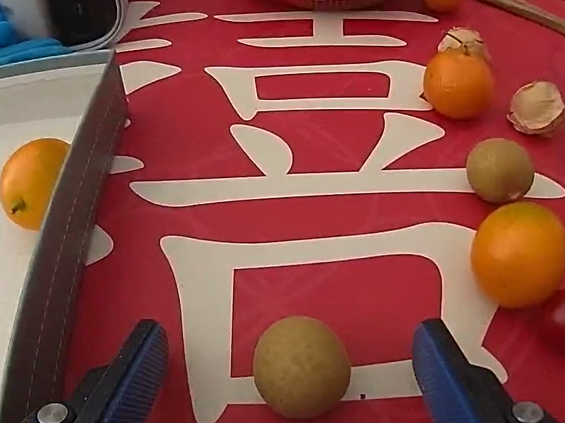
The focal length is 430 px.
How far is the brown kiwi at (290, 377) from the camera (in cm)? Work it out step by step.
Real size ≈ 2.5 cm
Endpoints: (265, 403), (335, 333)
Size in the image = √((335 − 265)² + (403 − 333)²) = 99 px
Distance from the camera = focal length × real size / size in the image = 430 × 2.5 / 99 = 10.9 cm
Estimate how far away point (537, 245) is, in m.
0.114
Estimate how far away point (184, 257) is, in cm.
14.7
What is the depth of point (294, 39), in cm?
24.5
